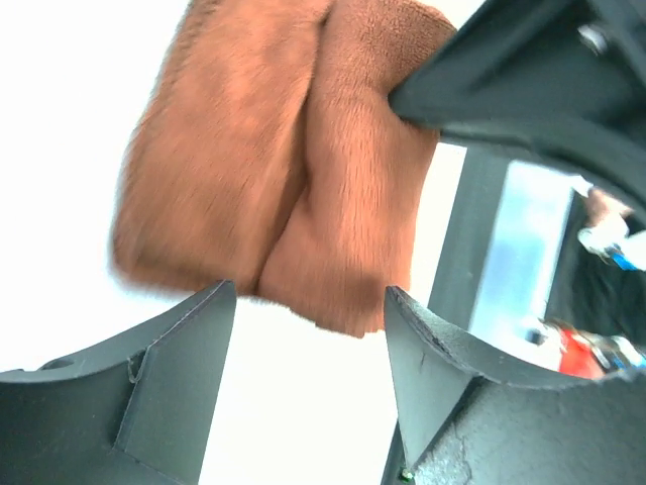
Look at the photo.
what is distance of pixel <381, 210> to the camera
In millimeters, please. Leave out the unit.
161

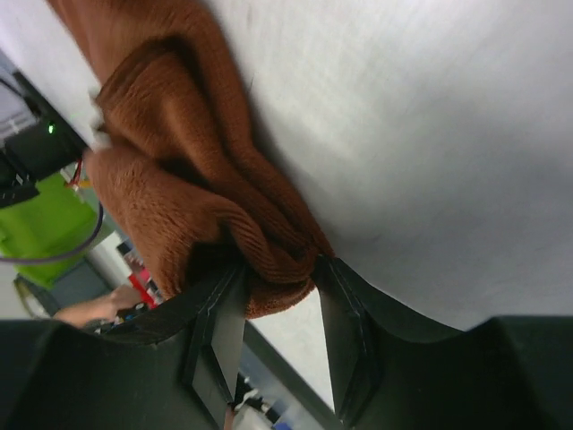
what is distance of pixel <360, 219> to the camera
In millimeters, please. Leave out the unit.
121

